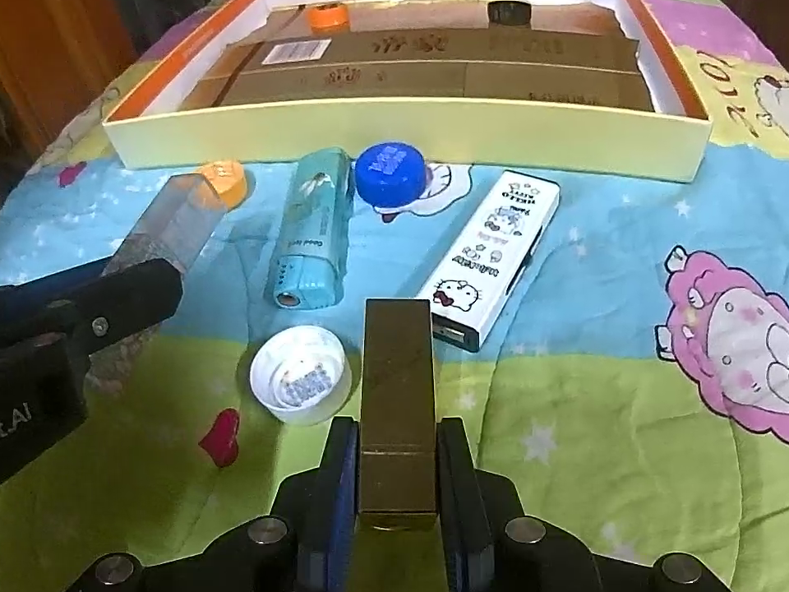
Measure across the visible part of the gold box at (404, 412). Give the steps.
Actual span ≈ 1.8 cm
Edges: (359, 412), (435, 412)
Span in pixels = 435 − 359 = 76 px
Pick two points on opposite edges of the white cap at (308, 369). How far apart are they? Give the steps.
Actual span ≈ 3.1 cm
Edges: (268, 410), (339, 340)
Span in pixels = √((339 − 268)² + (410 − 340)²) = 100 px
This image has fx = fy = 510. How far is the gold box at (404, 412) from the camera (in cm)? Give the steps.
Depth = focal length × actual span ÷ span in pixels = 510 × 1.8 ÷ 76 = 12.1 cm
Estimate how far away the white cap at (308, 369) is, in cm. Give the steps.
Depth = focal length × actual span ÷ span in pixels = 510 × 3.1 ÷ 100 = 15.8 cm
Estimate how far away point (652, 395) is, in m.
0.143
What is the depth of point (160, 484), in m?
0.143
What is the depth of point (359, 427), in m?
0.115
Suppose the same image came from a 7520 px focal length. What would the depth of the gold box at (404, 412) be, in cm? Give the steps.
Depth = focal length × actual span ÷ span in pixels = 7520 × 1.8 ÷ 76 = 178.1 cm
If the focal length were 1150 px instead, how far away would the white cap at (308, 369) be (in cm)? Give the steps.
Depth = focal length × actual span ÷ span in pixels = 1150 × 3.1 ÷ 100 = 35.6 cm
